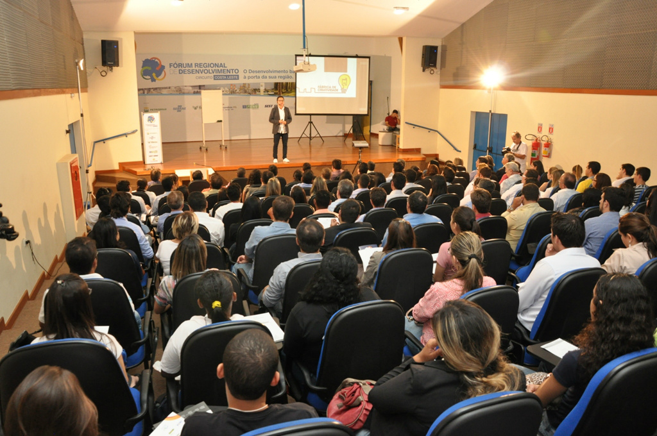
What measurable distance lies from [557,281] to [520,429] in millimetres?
1431

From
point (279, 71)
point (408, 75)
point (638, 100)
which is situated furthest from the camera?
point (279, 71)

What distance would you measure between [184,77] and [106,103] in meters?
4.43

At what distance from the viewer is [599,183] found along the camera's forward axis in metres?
5.89

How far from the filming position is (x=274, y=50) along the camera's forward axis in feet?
50.7

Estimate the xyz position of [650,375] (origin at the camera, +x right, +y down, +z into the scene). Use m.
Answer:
(1.18, 0.58, 1.77)

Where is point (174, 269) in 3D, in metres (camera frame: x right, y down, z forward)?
(-0.97, 0.32, 3.03)

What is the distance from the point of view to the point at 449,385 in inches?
67.3

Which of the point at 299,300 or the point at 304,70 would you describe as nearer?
the point at 299,300

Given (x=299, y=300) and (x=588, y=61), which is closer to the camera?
(x=299, y=300)

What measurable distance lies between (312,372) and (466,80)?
36.1 feet

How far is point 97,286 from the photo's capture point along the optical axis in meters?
2.68

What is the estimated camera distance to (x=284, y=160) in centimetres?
1143

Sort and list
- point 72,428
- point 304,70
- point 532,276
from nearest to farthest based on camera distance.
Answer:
1. point 72,428
2. point 532,276
3. point 304,70

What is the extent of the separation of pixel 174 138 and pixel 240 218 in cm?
1058

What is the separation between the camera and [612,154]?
8.02 meters

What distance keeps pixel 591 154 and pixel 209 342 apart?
8370 mm

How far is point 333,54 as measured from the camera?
51.4ft

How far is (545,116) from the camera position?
9.65 metres

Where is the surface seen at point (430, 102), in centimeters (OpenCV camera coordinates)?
(278, -317, 1318)

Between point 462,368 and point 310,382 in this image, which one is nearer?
point 462,368

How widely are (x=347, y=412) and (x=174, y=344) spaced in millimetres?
920

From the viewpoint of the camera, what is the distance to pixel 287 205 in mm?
4129
